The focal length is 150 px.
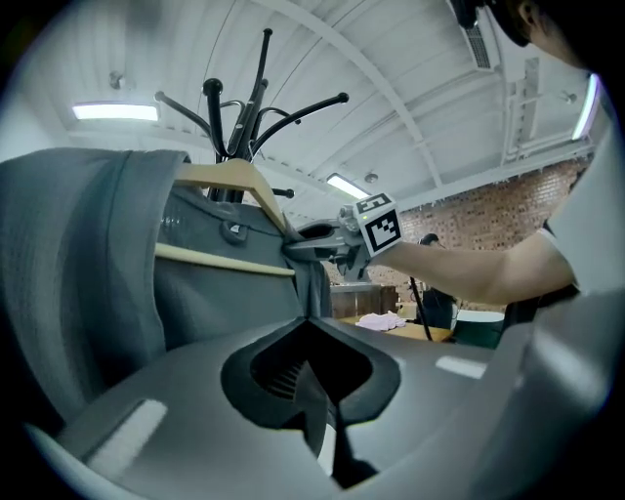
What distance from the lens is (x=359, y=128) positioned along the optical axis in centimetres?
142.7

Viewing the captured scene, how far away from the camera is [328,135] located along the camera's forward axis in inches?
61.50

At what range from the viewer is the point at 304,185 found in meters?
2.321

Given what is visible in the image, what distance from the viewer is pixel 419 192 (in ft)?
7.587

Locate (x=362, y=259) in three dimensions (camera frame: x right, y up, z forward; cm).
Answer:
(9.0, -2.0, 22.9)

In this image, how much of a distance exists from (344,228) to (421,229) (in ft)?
9.418

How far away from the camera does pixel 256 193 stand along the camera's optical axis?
176 mm

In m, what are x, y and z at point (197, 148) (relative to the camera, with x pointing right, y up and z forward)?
(-1.370, 1.233, 1.391)

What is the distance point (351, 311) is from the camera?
174.0 cm

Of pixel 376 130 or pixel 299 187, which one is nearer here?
pixel 376 130

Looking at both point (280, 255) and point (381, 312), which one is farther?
point (381, 312)

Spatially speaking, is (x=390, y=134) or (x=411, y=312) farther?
(x=411, y=312)

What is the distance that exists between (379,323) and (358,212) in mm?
1238

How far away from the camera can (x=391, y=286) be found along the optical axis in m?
1.888

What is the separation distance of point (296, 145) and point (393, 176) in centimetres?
171.1

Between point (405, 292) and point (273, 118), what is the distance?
3.323 meters

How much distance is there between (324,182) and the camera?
8.300ft

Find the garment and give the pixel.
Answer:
(88, 273)
